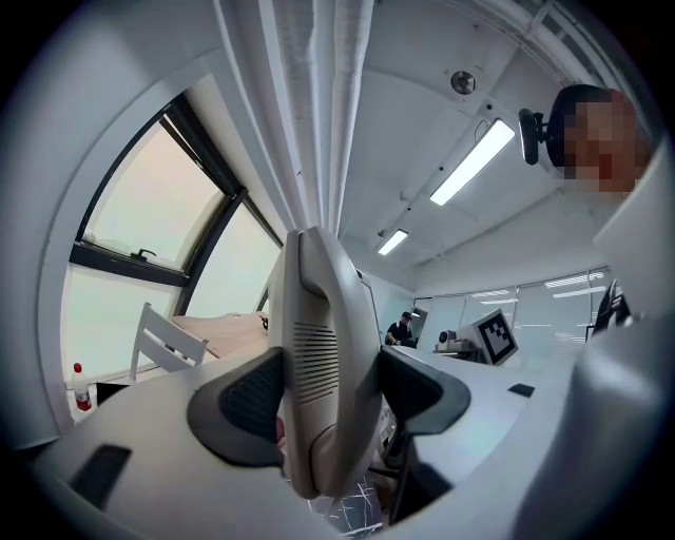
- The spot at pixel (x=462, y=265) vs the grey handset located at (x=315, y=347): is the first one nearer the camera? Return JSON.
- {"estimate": false}
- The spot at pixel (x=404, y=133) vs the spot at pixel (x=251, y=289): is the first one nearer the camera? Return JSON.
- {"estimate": true}
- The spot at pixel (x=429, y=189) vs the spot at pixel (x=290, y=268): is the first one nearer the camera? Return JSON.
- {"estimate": false}
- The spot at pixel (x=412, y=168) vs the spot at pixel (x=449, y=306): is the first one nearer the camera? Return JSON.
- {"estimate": true}
